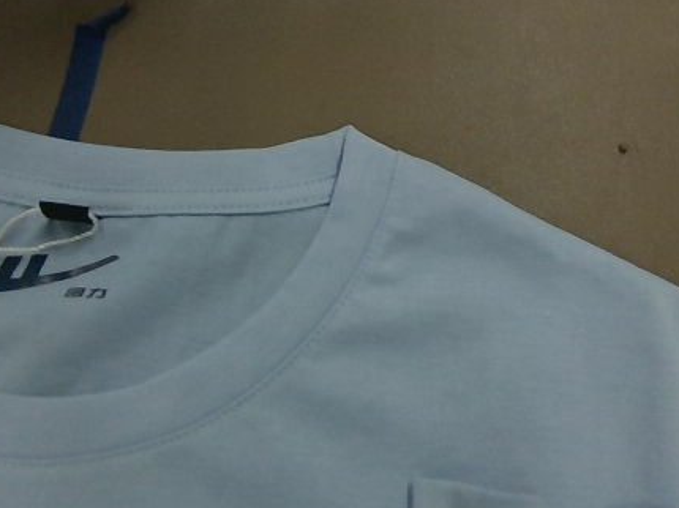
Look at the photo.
<question>How far back from the lens is point (x=561, y=407)?</question>
<answer>219 mm</answer>
<question>How far does the camera sit from point (x=183, y=174)?</question>
<answer>236 mm</answer>
<question>How far back is point (x=468, y=109) relative to point (x=141, y=458), as seen by the camera?</question>
<answer>38 mm</answer>
<question>Estimate depth: point (x=337, y=49).</question>
<answer>253 mm</answer>
<question>In this picture, how far from the camera is point (x=643, y=164)?</question>
<answer>246 mm</answer>
<question>Depth of point (x=120, y=237) from the viewer?</question>
<answer>229 mm</answer>
<question>Work out how far point (x=141, y=458) is from point (x=561, y=407).</question>
<answer>123 mm</answer>
